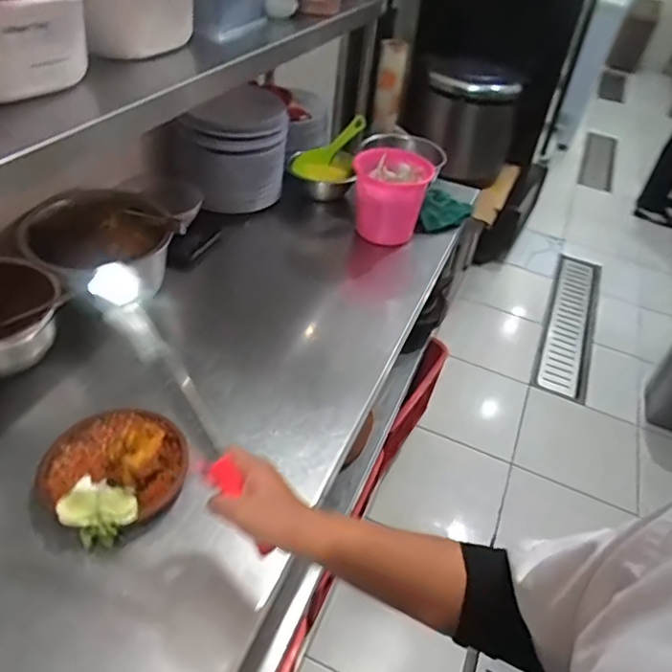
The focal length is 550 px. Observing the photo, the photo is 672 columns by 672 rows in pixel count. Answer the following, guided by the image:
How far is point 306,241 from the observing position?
122.3cm

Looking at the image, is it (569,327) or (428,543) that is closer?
(428,543)

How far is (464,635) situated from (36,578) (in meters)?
0.436

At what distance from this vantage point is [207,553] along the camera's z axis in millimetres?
614

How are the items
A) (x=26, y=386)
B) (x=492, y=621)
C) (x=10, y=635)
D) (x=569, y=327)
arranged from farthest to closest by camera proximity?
(x=569, y=327) → (x=26, y=386) → (x=10, y=635) → (x=492, y=621)

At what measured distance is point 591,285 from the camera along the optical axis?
2548 mm

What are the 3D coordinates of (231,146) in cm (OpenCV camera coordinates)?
(-20.3, -36.5, 105.4)

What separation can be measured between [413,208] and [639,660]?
3.144 ft

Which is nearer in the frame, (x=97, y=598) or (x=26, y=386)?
(x=97, y=598)

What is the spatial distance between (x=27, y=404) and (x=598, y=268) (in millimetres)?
2499

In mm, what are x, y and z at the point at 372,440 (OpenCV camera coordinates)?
(79, 225, 1171)

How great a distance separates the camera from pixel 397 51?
6.704 ft

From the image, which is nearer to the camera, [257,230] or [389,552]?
[389,552]

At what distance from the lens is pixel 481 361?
263.1cm

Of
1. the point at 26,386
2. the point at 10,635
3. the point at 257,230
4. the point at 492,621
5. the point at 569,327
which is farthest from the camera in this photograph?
the point at 569,327

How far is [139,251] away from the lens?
0.847 metres

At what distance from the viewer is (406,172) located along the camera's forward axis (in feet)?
3.643

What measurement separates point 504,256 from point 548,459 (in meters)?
1.032

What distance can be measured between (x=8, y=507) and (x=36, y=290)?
314mm

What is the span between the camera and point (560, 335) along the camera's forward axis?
2.302 meters

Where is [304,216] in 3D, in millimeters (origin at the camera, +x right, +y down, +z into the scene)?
(-70, -268, 1225)

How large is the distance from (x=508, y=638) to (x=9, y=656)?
1.523 feet

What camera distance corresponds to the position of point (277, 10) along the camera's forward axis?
0.940 metres
